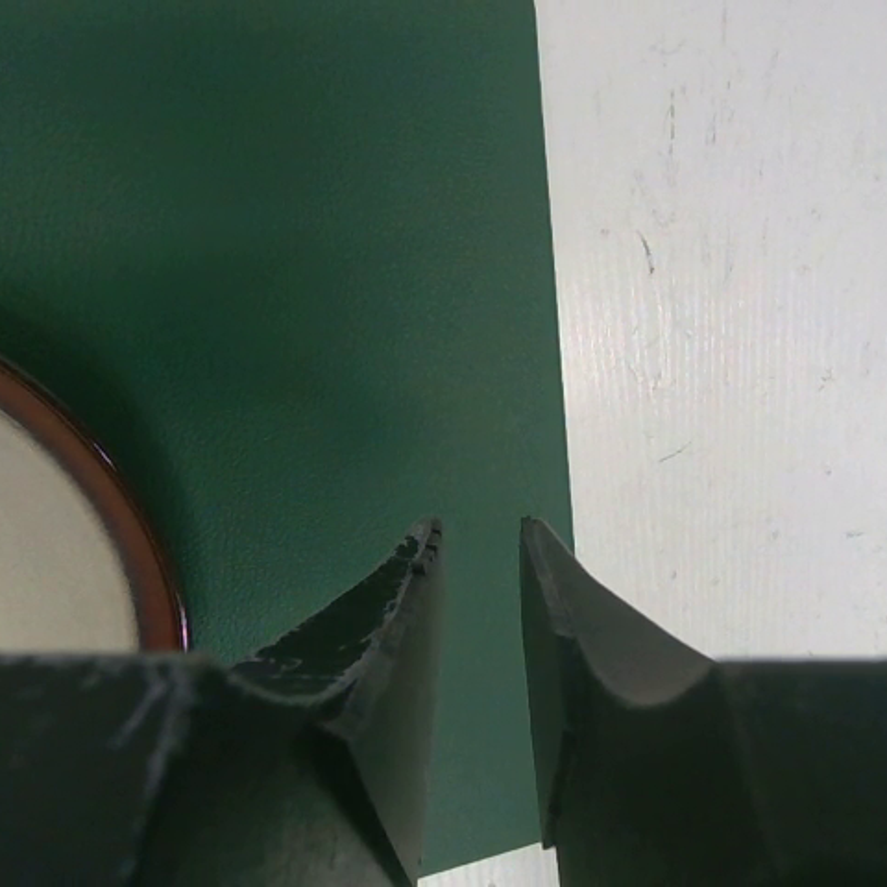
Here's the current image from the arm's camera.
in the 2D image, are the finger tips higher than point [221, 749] Yes.
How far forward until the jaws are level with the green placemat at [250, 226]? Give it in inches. 3.6 in along the approach axis.
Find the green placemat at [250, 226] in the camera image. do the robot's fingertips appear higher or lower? In the camera image, the robot's fingertips appear lower than the green placemat at [250, 226].
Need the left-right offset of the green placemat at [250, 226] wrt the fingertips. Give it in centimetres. Just about 6.4 cm to the left.
